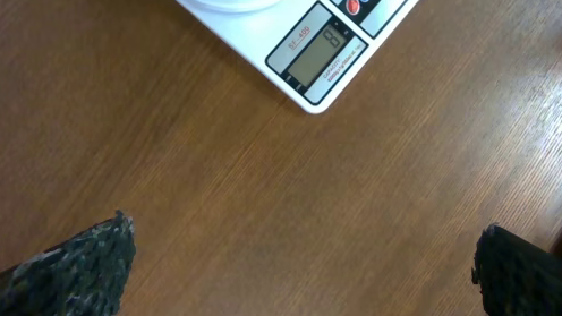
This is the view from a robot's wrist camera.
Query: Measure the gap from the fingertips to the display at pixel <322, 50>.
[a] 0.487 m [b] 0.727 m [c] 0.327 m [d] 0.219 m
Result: d
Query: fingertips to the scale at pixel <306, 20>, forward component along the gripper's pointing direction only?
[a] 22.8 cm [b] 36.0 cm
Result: a
